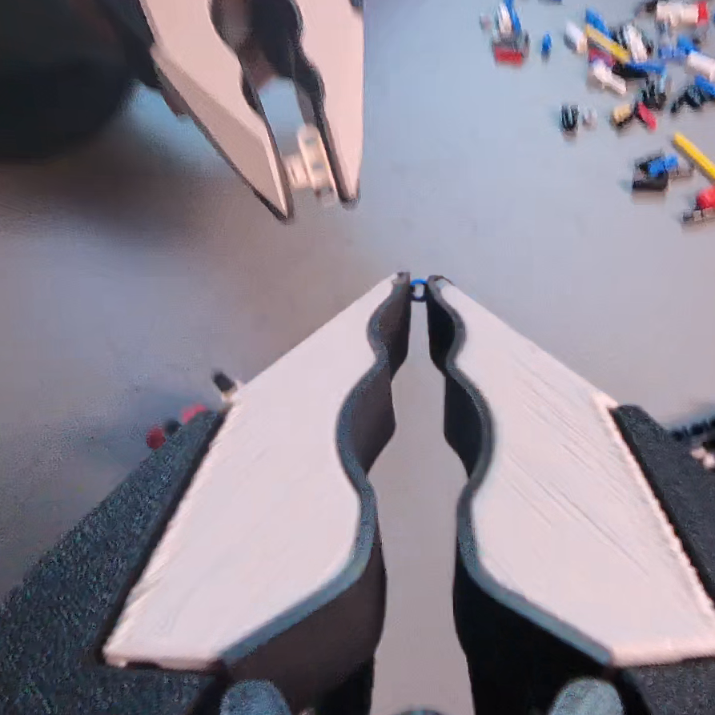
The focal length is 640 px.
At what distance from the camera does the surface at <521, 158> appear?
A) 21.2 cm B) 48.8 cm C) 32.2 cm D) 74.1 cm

C)

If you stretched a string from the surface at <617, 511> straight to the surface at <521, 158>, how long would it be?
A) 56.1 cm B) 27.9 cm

B)

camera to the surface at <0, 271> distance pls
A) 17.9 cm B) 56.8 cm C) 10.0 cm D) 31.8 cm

D)

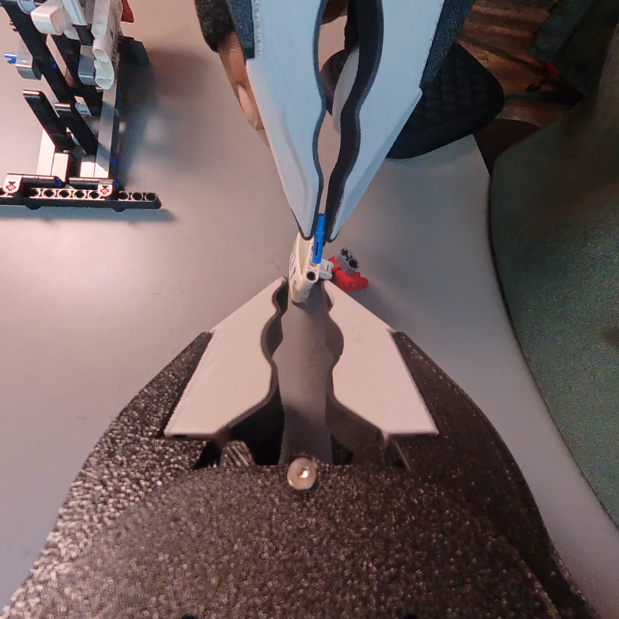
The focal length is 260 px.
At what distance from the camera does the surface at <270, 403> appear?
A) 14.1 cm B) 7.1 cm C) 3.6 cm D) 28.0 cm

B)

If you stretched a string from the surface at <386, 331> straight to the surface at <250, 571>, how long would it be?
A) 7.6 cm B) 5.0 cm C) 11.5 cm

A)

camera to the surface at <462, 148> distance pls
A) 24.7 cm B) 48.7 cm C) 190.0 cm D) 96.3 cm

A)

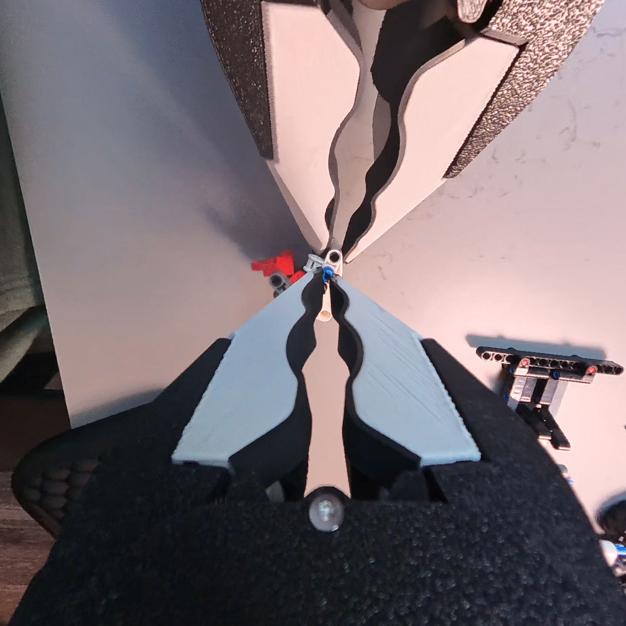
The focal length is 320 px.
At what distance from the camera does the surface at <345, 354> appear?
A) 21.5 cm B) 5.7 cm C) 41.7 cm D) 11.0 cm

D)

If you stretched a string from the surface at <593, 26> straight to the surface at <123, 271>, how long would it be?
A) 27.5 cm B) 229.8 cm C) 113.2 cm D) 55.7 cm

A)

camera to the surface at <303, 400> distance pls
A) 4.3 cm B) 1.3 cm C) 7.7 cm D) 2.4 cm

C)

